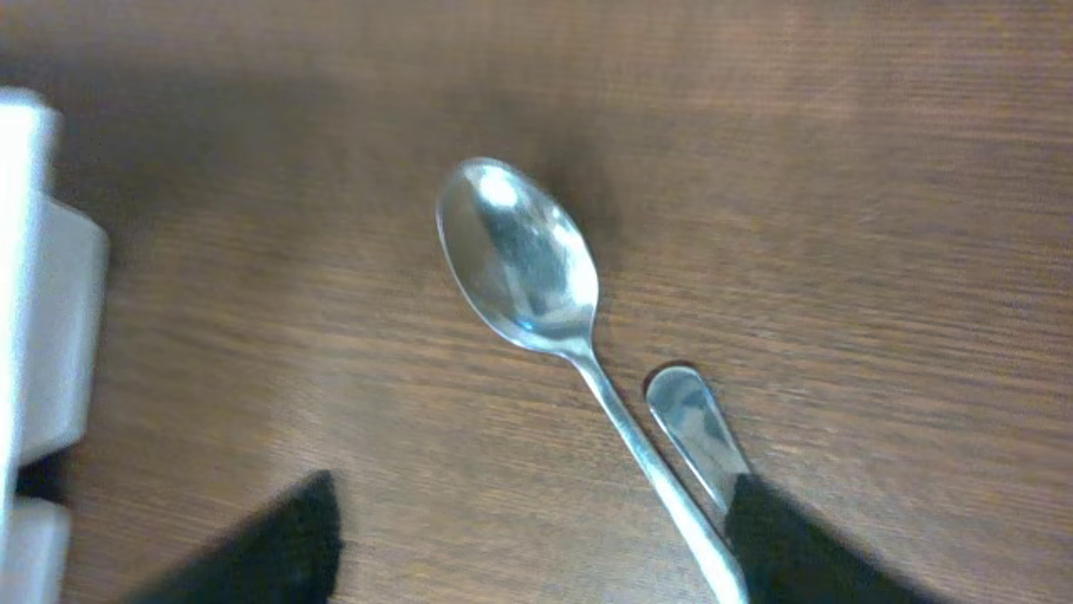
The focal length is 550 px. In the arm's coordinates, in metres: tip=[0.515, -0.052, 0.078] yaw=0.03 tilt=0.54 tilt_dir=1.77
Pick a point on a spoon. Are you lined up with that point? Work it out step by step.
Spoon: pixel (520, 260)
Spot straight below the gripper: (559, 433)
Offset right in the picture ≈ -0.011 m
Offset up in the picture ≈ 0.055 m
Picture right, in the arm's axes = (cos(yaw), sin(yaw)) = (cos(0.03), sin(0.03)) = (1.000, 0.030)
Picture up, in the arm's axes = (-sin(yaw), cos(yaw)) = (-0.030, 1.000)
Move = offset right × picture right + offset up × picture up = -0.011 × (1.000, 0.030) + 0.055 × (-0.030, 1.000) = (-0.013, 0.055) m
Target = tip + move = (0.515, -0.052) + (-0.013, 0.055) = (0.502, 0.003) m
Length of the move = √((-0.013)² + 0.055²) = 0.057 m
Lined up (within 0.02 m)? 0.057 ≥ 0.02, so no
